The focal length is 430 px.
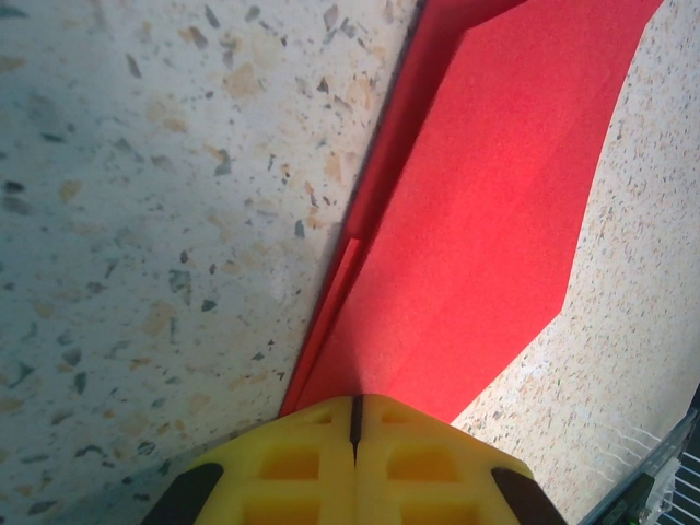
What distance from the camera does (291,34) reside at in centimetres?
6.1

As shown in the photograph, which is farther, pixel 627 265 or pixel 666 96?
pixel 627 265

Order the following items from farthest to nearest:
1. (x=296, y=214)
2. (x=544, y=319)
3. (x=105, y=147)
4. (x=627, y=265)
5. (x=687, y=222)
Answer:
(x=687, y=222)
(x=627, y=265)
(x=544, y=319)
(x=296, y=214)
(x=105, y=147)

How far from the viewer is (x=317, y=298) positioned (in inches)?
3.10

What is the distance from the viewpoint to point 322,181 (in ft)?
0.236

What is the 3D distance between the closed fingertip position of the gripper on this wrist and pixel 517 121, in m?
0.077

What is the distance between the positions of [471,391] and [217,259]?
0.305ft

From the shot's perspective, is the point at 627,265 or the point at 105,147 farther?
the point at 627,265

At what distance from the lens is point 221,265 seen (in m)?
0.065

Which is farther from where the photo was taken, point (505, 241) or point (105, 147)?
point (505, 241)

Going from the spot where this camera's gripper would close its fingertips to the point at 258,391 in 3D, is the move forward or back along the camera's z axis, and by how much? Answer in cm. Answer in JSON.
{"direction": "back", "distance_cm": 1.7}

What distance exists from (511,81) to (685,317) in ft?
1.042

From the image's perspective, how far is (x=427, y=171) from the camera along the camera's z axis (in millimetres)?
83

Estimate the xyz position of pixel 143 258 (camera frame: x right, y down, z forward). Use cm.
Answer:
(-2.8, 0.0, 5.7)

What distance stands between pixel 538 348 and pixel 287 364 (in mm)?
109

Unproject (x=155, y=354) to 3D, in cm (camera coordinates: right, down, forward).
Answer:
(-2.8, 1.4, 6.2)

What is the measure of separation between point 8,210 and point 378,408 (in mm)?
65

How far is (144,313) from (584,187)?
0.441 feet

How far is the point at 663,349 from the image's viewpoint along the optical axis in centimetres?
29.8

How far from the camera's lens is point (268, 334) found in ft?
0.243

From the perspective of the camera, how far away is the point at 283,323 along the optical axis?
7.5cm

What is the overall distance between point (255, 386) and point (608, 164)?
0.451 feet

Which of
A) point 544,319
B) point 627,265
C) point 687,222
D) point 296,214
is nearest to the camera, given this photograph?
point 296,214

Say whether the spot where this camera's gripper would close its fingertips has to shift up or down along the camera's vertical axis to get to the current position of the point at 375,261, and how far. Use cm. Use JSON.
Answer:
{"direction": "up", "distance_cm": 3.4}

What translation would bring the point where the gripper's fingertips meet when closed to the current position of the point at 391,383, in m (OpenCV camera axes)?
(0.008, -0.006, 0.005)

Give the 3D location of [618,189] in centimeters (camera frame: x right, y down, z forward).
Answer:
(10.0, -2.7, 15.7)

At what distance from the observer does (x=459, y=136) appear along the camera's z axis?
0.282ft
